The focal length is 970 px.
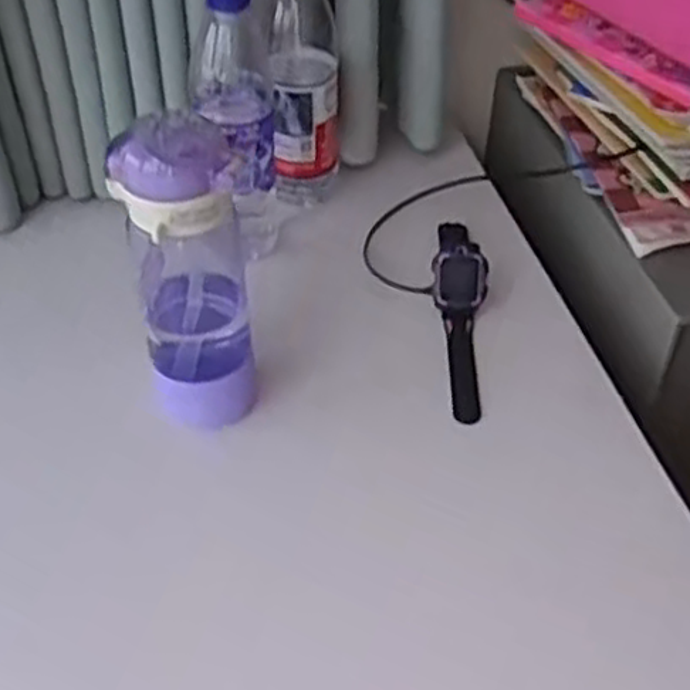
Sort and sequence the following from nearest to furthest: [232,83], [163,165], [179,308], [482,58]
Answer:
1. [163,165]
2. [179,308]
3. [232,83]
4. [482,58]

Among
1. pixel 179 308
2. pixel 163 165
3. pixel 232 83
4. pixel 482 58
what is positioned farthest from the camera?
pixel 482 58

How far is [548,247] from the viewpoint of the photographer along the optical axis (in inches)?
32.69

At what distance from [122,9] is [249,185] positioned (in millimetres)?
167

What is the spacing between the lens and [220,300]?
662mm

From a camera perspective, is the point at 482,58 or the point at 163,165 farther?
the point at 482,58

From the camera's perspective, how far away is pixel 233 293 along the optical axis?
2.160 ft

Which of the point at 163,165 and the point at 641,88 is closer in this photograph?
the point at 163,165

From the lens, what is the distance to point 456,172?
872mm

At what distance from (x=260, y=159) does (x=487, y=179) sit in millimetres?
219

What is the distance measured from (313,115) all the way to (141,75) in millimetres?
142

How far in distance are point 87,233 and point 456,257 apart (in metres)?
0.323

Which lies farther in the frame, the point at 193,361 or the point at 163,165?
the point at 193,361

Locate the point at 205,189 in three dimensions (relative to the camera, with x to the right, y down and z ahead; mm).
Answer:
(-79, -87, 547)

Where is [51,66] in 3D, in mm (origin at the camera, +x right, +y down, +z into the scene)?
(-234, -223, 781)

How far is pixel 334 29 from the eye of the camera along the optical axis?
2.715 feet

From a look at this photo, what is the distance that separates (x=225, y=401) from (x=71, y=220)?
270 mm

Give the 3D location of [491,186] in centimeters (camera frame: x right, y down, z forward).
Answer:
(12.9, -13.9, 85.0)

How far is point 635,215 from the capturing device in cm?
76.7

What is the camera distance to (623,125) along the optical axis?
2.388 ft

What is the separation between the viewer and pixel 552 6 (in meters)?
0.779

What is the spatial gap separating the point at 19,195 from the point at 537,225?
0.444m

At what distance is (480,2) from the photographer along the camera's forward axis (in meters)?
0.900
